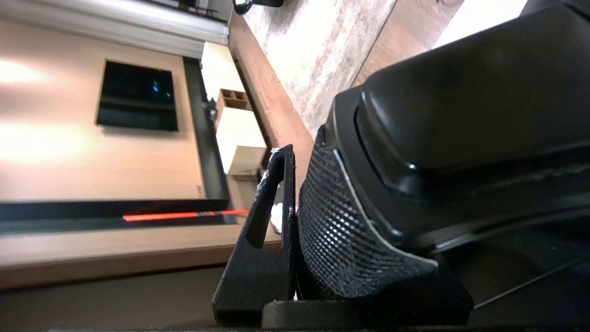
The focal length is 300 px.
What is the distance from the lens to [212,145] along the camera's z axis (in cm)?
306.5

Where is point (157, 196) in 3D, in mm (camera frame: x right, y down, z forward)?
(-1119, 217, 2408)

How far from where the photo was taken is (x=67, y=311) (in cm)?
189.7

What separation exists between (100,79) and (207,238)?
2.10 m

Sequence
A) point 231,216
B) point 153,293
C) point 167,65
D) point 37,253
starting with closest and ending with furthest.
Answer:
point 37,253 → point 153,293 → point 231,216 → point 167,65

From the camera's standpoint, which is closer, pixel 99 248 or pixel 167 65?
pixel 99 248

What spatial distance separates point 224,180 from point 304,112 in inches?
40.60

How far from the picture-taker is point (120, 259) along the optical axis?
198.0 centimetres

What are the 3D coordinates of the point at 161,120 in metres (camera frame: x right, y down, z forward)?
(-1.330, -0.483, 2.932)

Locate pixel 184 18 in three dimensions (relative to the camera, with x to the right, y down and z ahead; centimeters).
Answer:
(-143.8, -195.3, 383.1)

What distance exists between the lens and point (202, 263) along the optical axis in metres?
2.27

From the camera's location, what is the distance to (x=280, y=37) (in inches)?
109.30

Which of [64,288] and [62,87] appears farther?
[62,87]

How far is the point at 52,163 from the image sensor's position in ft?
7.26

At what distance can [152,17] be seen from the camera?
363.0cm

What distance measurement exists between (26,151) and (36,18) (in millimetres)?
1931

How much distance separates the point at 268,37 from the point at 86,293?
2.69m

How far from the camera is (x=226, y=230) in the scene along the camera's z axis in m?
2.44

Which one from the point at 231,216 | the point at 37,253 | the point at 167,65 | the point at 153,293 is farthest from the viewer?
the point at 167,65

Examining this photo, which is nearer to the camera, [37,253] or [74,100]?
[37,253]

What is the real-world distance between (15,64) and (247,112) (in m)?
2.13

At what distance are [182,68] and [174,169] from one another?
1.75 metres

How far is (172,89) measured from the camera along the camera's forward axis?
332.9 centimetres
